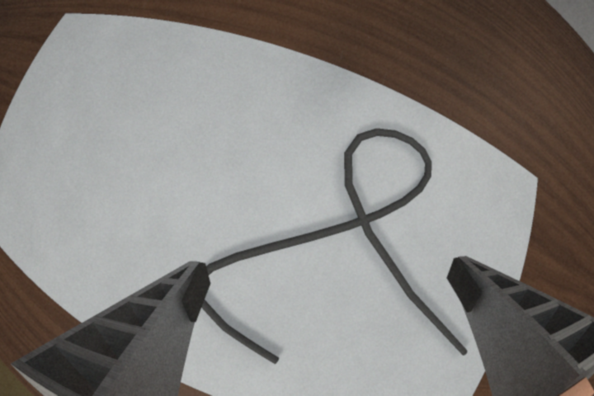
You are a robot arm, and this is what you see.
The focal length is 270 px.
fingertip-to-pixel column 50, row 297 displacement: Left by 0.200 metres, down by 0.066 metres, forward by 0.020 metres.
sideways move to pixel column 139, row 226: Left by 0.110 metres.
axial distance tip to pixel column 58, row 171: 0.071 metres.
